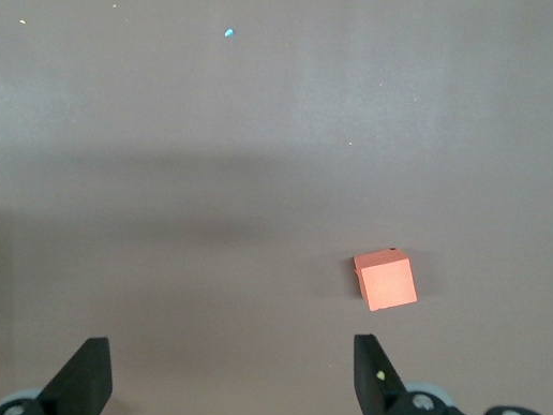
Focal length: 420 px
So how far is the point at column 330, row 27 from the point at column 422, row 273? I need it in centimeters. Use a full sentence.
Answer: The Euclidean distance from the point at column 330, row 27 to the point at column 422, row 273 measures 36.2 cm.
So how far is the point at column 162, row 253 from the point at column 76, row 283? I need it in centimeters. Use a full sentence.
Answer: The Euclidean distance from the point at column 162, row 253 to the point at column 76, row 283 measures 14.3 cm.
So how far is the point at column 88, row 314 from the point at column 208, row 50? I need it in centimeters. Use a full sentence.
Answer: The Euclidean distance from the point at column 88, row 314 to the point at column 208, row 50 measures 42.9 cm.
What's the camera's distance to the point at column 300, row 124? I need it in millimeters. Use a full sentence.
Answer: From the lens, the point at column 300, row 124 is about 564 mm away.
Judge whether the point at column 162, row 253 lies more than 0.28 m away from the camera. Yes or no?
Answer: Yes.
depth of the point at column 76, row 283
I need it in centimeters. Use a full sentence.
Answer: The point at column 76, row 283 is at a depth of 61.6 cm.
